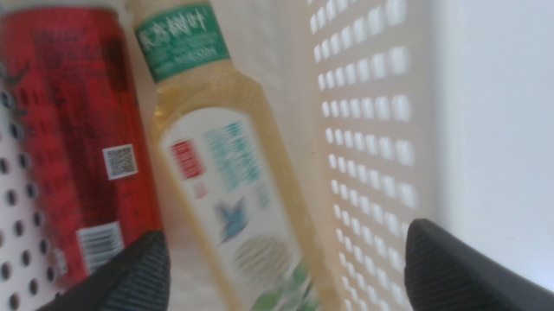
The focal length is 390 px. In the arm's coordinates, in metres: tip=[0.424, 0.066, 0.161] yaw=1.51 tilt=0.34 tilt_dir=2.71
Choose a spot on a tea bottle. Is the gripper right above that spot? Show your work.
Tea bottle: at (224, 190)
Going straight down, the gripper lands at: (269, 215)
Offset right in the image: about -0.020 m
Offset up in the image: about 0.014 m
Image right, in the arm's axes = (cos(yaw), sin(yaw)) = (cos(1.51), sin(1.51)) = (0.061, 0.998)
Image up, in the arm's axes = (-sin(yaw), cos(yaw)) = (-0.998, 0.061)
Move = offset right * image right + offset up * image up = -0.020 * (0.061, 0.998) + 0.014 * (-0.998, 0.061) = (-0.015, -0.019) m
New position = tip + move = (0.424, 0.066) + (-0.015, -0.019) = (0.409, 0.047) m
Distance to move = sqrt((-0.015)^2 + (-0.019)^2) = 0.024 m
Lined up (within 0.02 m)? 0.024 >= 0.02, so no
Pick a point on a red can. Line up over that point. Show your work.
Red can: at (70, 148)
Going straight down, the gripper lands at: (269, 215)
Offset right in the image: about -0.088 m
Offset up in the image: about 0.035 m
Image right, in the arm's axes = (cos(yaw), sin(yaw)) = (cos(1.51), sin(1.51)) = (0.061, 0.998)
Image up, in the arm's axes = (-sin(yaw), cos(yaw)) = (-0.998, 0.061)
Move = offset right * image right + offset up * image up = -0.088 * (0.061, 0.998) + 0.035 * (-0.998, 0.061) = (-0.040, -0.086) m
New position = tip + move = (0.424, 0.066) + (-0.040, -0.086) = (0.384, -0.020) m
Distance to move = sqrt((-0.040)^2 + (-0.086)^2) = 0.095 m
Lined up before moving (within 0.02 m)? 0.095 >= 0.02, so no
